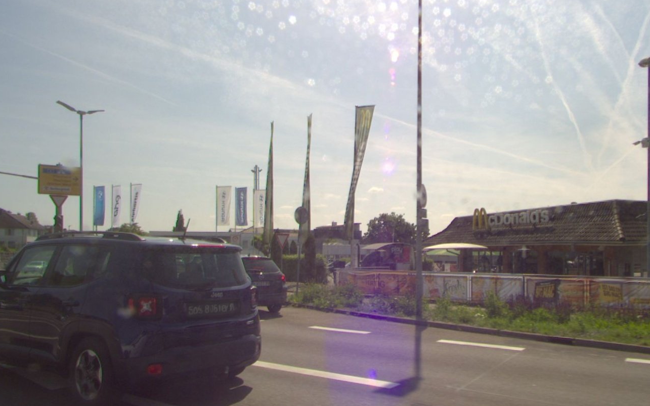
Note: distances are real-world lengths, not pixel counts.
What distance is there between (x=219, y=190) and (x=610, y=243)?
3766 cm

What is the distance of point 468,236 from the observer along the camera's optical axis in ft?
93.1

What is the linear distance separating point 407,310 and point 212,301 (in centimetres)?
779

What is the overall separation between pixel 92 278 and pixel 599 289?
14.7 metres

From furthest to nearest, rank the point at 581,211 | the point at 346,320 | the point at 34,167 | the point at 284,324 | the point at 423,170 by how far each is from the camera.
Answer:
the point at 34,167 → the point at 581,211 → the point at 423,170 → the point at 346,320 → the point at 284,324

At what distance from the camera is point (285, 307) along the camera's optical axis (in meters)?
12.7

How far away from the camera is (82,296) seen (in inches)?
193

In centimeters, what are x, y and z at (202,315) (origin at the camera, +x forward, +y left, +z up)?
(460, 111, -99)

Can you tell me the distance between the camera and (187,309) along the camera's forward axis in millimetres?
4486

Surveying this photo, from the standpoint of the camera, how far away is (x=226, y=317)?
15.8 ft

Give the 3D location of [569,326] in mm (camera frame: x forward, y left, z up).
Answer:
(9413, -4908, -2372)

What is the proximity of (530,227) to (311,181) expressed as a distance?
1196 cm

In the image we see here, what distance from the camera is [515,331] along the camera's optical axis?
888 cm

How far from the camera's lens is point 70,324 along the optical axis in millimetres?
4945

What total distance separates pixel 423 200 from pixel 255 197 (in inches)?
1523

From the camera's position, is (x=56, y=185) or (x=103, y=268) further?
(x=56, y=185)

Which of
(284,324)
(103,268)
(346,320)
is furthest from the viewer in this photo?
(346,320)

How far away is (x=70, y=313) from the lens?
4960 mm

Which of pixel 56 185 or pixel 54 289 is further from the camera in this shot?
pixel 56 185

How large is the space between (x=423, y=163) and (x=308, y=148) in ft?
50.0

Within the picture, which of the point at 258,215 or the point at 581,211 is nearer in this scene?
the point at 581,211

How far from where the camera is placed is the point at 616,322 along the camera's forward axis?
9343mm

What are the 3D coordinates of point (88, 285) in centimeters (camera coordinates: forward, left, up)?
(552, 249, -86)
